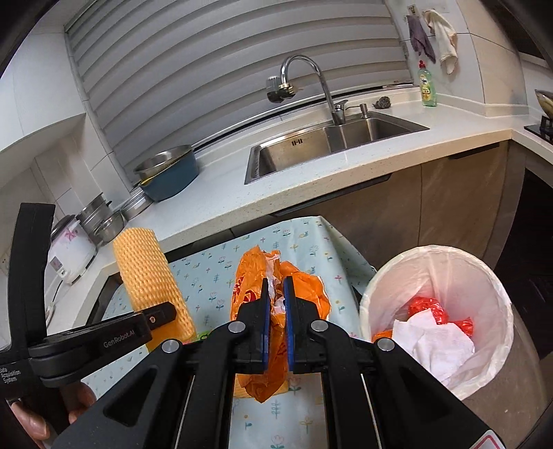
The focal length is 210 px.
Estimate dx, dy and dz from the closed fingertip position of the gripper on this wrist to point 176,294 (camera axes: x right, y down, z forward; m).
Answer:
(-0.104, 0.027, 0.065)

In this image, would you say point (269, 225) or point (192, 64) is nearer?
point (269, 225)

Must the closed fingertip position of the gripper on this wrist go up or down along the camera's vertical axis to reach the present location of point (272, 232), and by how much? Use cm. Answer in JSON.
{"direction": "up", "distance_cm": 3.6}

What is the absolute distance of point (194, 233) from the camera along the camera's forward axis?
49.4 centimetres

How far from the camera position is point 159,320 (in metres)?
0.150

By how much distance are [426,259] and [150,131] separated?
1.202m

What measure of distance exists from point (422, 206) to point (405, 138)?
0.646 ft

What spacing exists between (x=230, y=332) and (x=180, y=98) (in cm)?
107.6

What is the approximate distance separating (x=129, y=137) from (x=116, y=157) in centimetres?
15.7

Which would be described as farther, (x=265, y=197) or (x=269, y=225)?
(x=269, y=225)

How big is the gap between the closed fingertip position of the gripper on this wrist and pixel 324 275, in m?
0.205

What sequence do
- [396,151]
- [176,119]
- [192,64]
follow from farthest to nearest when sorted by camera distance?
[176,119]
[192,64]
[396,151]

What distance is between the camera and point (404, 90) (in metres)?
0.773

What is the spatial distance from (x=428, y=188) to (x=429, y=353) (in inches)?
16.84

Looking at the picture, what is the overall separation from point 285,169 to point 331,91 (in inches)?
25.19

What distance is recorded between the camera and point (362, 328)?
23.4cm

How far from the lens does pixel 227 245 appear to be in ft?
1.608

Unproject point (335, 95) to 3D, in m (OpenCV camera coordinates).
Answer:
(0.277, -0.653, 0.850)

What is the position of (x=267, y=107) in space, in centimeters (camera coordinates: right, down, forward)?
(-4.9, -58.0, 87.6)

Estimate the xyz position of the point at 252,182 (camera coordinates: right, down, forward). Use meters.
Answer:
(-0.065, -0.130, 0.546)

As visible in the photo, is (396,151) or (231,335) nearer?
(231,335)

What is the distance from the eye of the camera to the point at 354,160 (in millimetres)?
444

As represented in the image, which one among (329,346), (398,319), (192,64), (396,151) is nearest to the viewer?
(329,346)

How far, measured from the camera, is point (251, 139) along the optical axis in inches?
35.70

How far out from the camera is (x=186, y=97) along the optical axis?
794 mm

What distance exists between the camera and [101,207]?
0.808 metres

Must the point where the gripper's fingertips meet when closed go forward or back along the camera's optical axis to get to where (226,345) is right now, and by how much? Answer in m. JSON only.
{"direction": "back", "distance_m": 0.064}
